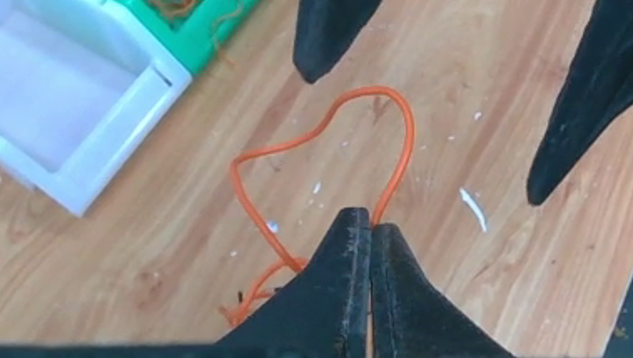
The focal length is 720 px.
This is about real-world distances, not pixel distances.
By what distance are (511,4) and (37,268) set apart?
38.8 centimetres

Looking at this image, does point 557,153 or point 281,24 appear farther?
point 281,24

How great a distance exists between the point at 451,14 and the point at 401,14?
39 mm

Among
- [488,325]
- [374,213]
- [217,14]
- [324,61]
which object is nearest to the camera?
[324,61]

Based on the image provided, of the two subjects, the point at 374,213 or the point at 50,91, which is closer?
the point at 374,213

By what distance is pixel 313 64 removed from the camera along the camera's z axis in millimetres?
184

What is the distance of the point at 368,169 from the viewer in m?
0.497

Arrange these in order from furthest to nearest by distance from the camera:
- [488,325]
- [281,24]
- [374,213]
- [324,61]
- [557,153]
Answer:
[281,24], [374,213], [488,325], [324,61], [557,153]

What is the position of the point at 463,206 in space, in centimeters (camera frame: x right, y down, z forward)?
(10.0, 1.8, 48.2)

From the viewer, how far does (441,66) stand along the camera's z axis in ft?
1.729

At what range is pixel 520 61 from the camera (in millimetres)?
525

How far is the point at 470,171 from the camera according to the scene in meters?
0.491

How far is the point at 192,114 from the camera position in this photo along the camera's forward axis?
52.4 cm

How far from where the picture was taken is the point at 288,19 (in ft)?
1.813

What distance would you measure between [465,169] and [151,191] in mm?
215

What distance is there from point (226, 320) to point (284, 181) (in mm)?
100

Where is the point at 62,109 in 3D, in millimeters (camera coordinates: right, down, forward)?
(-181, -50, 530)

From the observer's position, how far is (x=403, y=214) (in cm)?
48.3

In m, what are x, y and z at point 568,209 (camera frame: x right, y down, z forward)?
(0.170, 0.021, 0.475)

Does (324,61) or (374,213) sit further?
(374,213)

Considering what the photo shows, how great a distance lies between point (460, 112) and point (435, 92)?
0.078 ft

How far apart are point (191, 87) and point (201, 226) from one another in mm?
108

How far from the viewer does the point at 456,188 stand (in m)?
0.488
